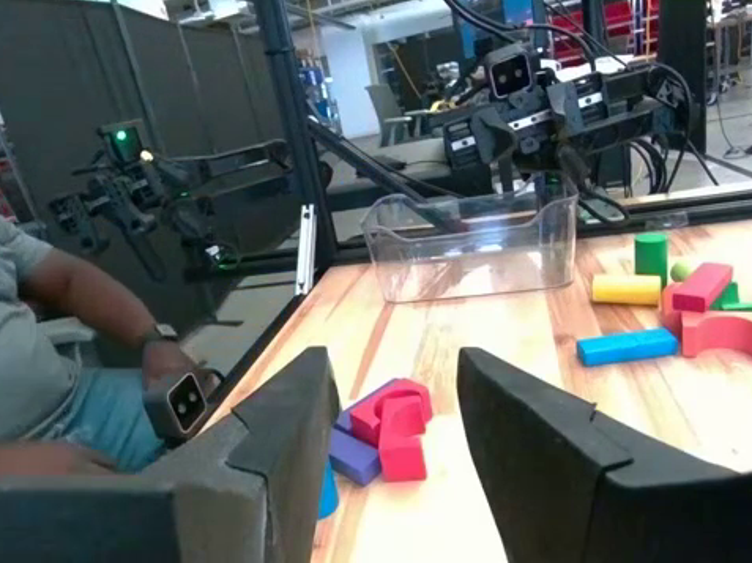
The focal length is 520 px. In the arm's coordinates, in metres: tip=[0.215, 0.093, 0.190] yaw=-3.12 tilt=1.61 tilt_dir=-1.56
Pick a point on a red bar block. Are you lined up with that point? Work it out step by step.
Red bar block: pixel (702, 287)
Spot straight below the gripper: below the picture
Offset right in the picture ≈ 0.263 m
Offset up in the picture ≈ 0.316 m
Picture right, in the arm's axes = (cos(yaw), sin(yaw)) = (cos(-3.12), sin(-3.12)) = (-1.000, -0.022)
Picture up, in the arm's axes = (-sin(yaw), cos(yaw)) = (0.022, -1.000)
Move = offset right × picture right + offset up × picture up = 0.263 × (-1.000, -0.022) + 0.316 × (0.022, -1.000) = (-0.256, -0.322) m
Target = tip + move = (0.215, 0.093) + (-0.256, -0.322) = (-0.041, -0.229) m
Length of the move = √((-0.256)² + (-0.322)²) = 0.411 m
Lined up (within 0.02 m)? 0.411 ≥ 0.02, so no
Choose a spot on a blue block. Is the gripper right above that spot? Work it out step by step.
Blue block: pixel (644, 344)
Spot straight below the gripper: below the picture
Offset right in the picture ≈ 0.201 m
Offset up in the picture ≈ 0.297 m
Picture right, in the arm's axes = (cos(yaw), sin(yaw)) = (cos(-3.12), sin(-3.12)) = (-1.000, -0.022)
Picture up, in the arm's axes = (-sin(yaw), cos(yaw)) = (0.022, -1.000)
Move = offset right × picture right + offset up × picture up = 0.201 × (-1.000, -0.022) + 0.297 × (0.022, -1.000) = (-0.194, -0.301) m
Target = tip + move = (0.215, 0.093) + (-0.194, -0.301) = (0.021, -0.208) m
Length of the move = √((-0.194)² + (-0.301)²) = 0.358 m
Lined up (within 0.02 m)? 0.358 ≥ 0.02, so no
